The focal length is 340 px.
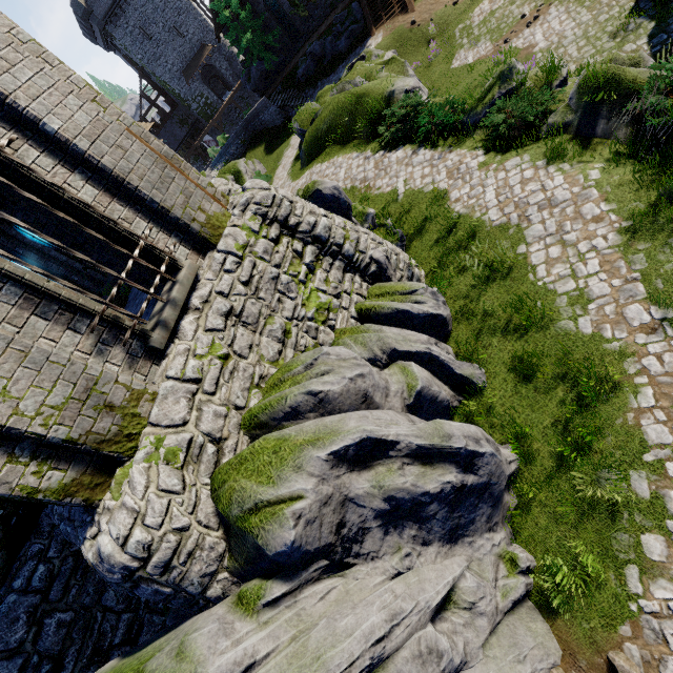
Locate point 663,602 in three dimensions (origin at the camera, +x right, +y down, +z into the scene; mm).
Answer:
(4260, 3464, 4391)

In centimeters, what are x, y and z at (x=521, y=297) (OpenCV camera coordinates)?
(388, -83, 707)

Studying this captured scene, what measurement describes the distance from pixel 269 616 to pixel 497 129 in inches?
507

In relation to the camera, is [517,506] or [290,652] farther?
[517,506]

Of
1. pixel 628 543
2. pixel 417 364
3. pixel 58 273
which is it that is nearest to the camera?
pixel 628 543

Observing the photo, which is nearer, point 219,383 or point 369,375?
point 219,383

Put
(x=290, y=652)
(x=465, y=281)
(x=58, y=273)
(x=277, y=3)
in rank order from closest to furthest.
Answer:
(x=290, y=652) → (x=465, y=281) → (x=58, y=273) → (x=277, y=3)

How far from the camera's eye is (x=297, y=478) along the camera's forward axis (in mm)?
3990

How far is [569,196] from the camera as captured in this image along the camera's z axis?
7.78 meters

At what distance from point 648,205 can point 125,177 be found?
31.3 feet

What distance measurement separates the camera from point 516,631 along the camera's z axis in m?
4.74

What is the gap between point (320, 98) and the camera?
23391 mm

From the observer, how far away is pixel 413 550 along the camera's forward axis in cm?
462

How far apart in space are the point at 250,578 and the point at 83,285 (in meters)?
15.7

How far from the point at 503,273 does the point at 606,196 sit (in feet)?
8.27

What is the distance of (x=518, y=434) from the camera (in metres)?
6.20

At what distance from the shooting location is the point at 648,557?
4605 mm

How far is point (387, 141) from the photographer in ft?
47.4

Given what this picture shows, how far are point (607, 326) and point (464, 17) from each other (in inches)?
949

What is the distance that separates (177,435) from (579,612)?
20.1ft

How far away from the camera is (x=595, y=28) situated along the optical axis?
41.5ft

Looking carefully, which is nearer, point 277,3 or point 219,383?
point 219,383

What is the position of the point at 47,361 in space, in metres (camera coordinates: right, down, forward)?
(-3.40, 0.29, 3.96)
